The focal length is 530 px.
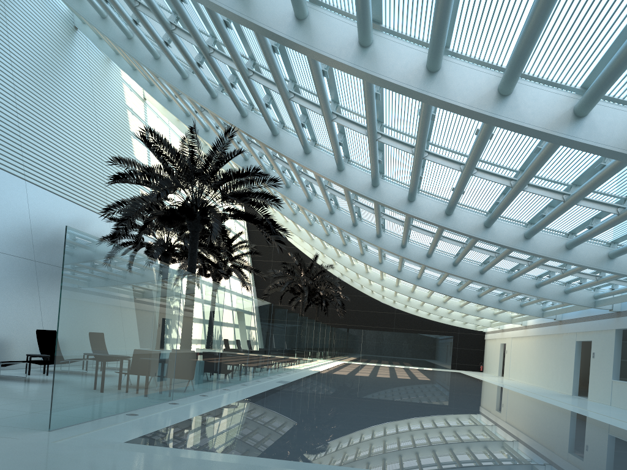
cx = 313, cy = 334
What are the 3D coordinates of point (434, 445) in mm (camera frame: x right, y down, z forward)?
(1852, 1709, 8175)

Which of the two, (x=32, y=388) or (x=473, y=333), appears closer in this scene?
(x=32, y=388)

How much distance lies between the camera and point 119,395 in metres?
8.56

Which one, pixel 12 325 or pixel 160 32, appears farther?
pixel 12 325

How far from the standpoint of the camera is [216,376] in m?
13.4

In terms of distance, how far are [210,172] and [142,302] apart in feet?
19.6

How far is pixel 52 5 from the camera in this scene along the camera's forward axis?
64.3ft

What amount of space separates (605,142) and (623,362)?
1563 centimetres

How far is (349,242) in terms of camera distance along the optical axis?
25352 millimetres

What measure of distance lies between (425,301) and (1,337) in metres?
22.2

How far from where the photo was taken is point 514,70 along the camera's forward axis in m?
6.12

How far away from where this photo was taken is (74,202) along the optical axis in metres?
19.1

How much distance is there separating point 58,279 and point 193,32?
10.4 meters

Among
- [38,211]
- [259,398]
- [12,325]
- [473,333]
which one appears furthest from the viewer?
[473,333]

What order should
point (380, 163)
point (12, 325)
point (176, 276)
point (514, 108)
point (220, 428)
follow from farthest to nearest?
1. point (12, 325)
2. point (380, 163)
3. point (176, 276)
4. point (220, 428)
5. point (514, 108)

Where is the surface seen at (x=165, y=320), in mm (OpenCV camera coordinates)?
(-2800, -263, 10068)

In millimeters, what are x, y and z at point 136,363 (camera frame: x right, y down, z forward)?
(-3000, 502, 9065)

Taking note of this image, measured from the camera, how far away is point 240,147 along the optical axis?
18764mm

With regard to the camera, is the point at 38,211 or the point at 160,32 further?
the point at 38,211

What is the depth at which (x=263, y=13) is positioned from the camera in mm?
7190

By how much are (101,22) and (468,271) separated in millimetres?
13366

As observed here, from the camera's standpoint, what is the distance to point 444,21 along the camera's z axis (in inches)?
228

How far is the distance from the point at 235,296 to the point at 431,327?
30.9 metres
